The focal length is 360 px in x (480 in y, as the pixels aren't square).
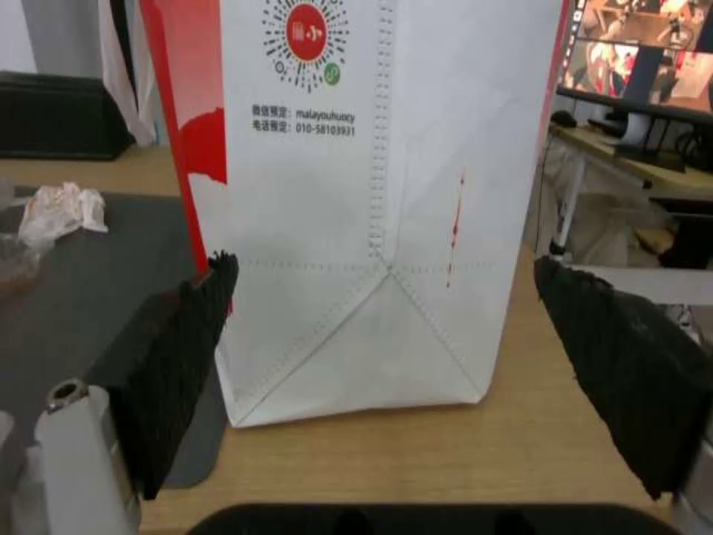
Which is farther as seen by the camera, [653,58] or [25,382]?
[653,58]

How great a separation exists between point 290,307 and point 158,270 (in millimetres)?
286

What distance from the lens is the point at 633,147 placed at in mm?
1164

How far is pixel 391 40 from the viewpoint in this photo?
0.20m

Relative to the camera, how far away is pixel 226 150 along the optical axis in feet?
0.68

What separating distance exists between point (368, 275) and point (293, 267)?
0.05 metres

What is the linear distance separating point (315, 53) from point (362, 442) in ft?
0.65

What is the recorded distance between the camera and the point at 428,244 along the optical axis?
23.0 centimetres

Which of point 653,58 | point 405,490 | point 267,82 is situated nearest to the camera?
point 267,82

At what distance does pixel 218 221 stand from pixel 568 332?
0.614 feet

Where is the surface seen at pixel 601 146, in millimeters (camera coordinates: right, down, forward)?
(817, -306, 1202)

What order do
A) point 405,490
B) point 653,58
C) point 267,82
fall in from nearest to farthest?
point 267,82, point 405,490, point 653,58

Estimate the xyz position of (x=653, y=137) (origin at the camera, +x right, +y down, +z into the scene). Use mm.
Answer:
(951, -315, 1152)

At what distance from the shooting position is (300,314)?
0.767 ft

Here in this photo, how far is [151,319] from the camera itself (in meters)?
0.09

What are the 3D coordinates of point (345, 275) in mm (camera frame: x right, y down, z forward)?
(-8, 3, 229)

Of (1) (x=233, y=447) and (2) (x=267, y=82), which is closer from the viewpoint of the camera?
(2) (x=267, y=82)

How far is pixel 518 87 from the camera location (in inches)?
8.53

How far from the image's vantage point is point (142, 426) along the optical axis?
0.08 meters

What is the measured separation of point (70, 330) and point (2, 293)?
9.9 centimetres

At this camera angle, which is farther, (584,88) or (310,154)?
(584,88)

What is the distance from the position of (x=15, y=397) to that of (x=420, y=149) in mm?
341

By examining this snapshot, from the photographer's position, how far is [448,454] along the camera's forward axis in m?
0.27
